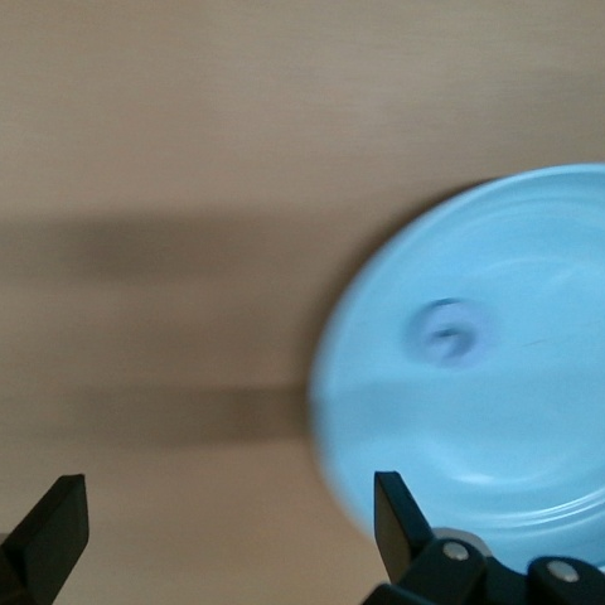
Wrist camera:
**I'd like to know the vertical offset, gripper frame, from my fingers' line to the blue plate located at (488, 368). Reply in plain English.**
Approximately 2.3 centimetres up.

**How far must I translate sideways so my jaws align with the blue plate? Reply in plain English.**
11.6 centimetres to the right, approximately.

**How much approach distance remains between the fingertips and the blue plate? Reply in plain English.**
The blue plate is 6.4 centimetres ahead.

